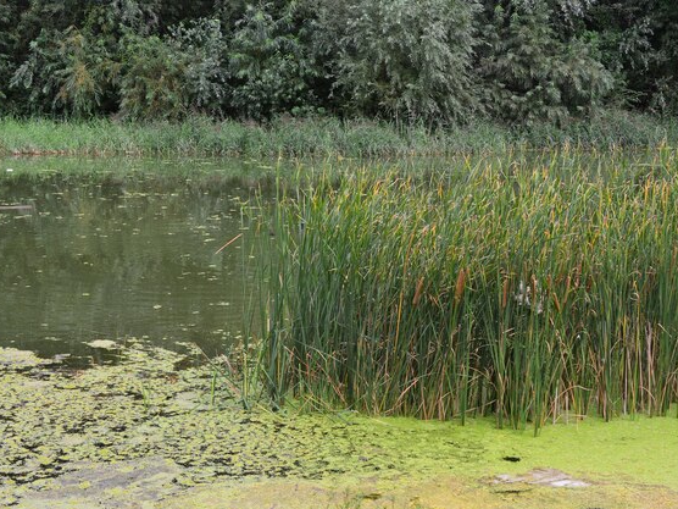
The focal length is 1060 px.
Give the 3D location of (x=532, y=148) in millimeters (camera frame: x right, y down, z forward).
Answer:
(4431, -2432, 24448)

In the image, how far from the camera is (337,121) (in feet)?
77.4

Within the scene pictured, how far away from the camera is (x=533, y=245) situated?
16.5ft

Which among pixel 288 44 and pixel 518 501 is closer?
pixel 518 501

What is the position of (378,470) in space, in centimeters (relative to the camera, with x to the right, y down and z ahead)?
(16, 89, 437)

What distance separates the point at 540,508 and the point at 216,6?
83.8 ft

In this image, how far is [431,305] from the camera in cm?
500

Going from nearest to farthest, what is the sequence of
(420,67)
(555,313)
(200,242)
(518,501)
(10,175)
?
(518,501)
(555,313)
(200,242)
(10,175)
(420,67)

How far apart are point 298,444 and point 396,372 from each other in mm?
638

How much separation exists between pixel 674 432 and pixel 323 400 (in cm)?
163

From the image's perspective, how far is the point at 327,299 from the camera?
5.03 metres

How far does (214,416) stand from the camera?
16.5 ft

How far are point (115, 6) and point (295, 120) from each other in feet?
19.2

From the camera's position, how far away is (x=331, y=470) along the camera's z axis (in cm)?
437

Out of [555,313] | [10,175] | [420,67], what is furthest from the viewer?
[420,67]

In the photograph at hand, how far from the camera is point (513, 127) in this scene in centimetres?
2471

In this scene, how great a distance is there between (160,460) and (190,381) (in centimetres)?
122

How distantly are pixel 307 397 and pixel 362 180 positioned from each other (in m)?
1.15

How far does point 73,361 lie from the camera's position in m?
6.19

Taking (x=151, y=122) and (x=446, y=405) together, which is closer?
(x=446, y=405)

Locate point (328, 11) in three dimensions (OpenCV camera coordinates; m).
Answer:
(-0.25, -5.77, 25.33)

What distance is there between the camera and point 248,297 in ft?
27.0

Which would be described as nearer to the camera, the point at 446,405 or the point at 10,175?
the point at 446,405
